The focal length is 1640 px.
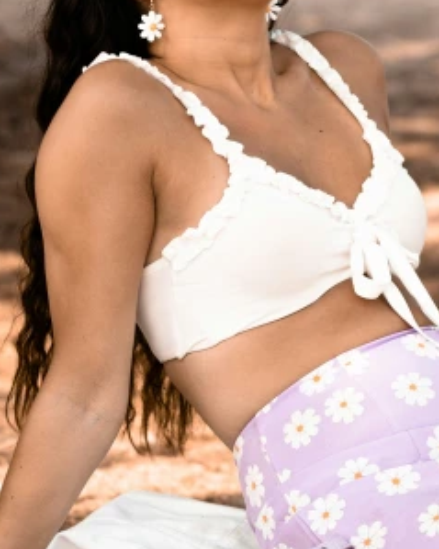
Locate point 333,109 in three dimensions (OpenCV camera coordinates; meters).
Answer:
(0.23, -0.34, 3.37)

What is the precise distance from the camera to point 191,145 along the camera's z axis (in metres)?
3.01

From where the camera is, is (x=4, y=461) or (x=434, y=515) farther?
(x=4, y=461)

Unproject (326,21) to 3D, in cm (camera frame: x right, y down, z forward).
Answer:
(70, -166, 1071)

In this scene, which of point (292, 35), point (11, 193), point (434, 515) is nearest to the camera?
point (434, 515)

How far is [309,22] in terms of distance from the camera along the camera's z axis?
10437 mm

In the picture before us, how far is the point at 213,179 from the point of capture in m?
2.99

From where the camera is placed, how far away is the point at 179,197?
9.81ft

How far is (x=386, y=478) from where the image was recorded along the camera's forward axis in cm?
279

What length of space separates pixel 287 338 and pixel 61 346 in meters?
0.41

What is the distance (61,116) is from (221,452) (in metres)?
2.00

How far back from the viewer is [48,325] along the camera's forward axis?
331 cm

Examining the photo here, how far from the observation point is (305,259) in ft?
9.69

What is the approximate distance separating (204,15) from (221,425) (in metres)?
0.80

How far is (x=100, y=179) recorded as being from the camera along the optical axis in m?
2.92

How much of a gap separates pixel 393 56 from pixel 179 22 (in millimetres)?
7144

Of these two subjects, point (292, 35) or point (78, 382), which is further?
point (292, 35)

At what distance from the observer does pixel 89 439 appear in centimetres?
295

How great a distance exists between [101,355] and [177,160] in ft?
1.24

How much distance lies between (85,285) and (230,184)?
317mm

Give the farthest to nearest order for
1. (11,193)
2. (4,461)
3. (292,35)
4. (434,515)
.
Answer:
(11,193), (4,461), (292,35), (434,515)

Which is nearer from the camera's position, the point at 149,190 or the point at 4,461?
the point at 149,190

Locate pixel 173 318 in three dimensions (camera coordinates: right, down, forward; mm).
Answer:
(-83, 80, 2986)
